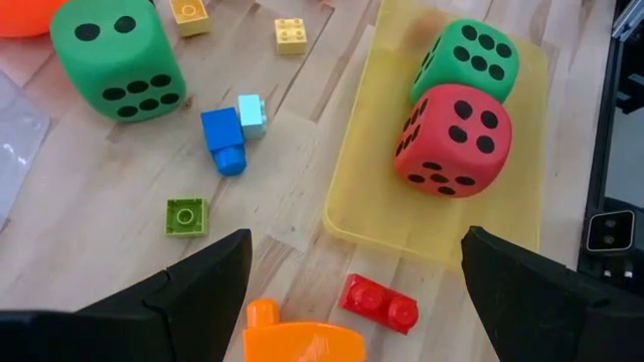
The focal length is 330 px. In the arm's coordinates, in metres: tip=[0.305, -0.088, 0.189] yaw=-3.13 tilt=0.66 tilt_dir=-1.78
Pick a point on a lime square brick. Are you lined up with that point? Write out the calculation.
Lime square brick: pixel (186, 210)
Going straight down, the gripper lands at: (299, 268)
Gap right in the image ≈ -0.101 m
Gap up in the image ≈ 0.047 m
Image right, in the arm's axes = (cos(yaw), sin(yaw)) = (cos(-3.13), sin(-3.13)) = (-1.000, -0.012)
Image up, in the arm's axes = (-sin(yaw), cos(yaw)) = (0.012, -1.000)
Move = gap right × image right + gap up × image up = -0.101 × (-1.000, -0.012) + 0.047 × (0.012, -1.000) = (0.102, -0.046) m
Goal = tip + move = (0.305, -0.088) + (0.102, -0.046) = (0.407, -0.134) m
Length of the move = √(0.102² + (-0.046)²) = 0.112 m
Lined up (within 0.02 m)? 0.112 ≥ 0.02, so no
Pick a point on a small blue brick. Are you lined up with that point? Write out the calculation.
Small blue brick: pixel (219, 121)
Going straight down, the gripper lands at: (299, 268)
Gap right in the image ≈ -0.080 m
Gap up in the image ≈ 0.129 m
Image right, in the arm's axes = (cos(yaw), sin(yaw)) = (cos(-3.13), sin(-3.13)) = (-1.000, -0.012)
Image up, in the arm's axes = (-sin(yaw), cos(yaw)) = (0.012, -1.000)
Move = gap right × image right + gap up × image up = -0.080 × (-1.000, -0.012) + 0.129 × (0.012, -1.000) = (0.082, -0.128) m
Goal = tip + move = (0.305, -0.088) + (0.082, -0.128) = (0.387, -0.216) m
Length of the move = √(0.082² + (-0.128)²) = 0.152 m
Lined up (within 0.02 m)? 0.152 ≥ 0.02, so no
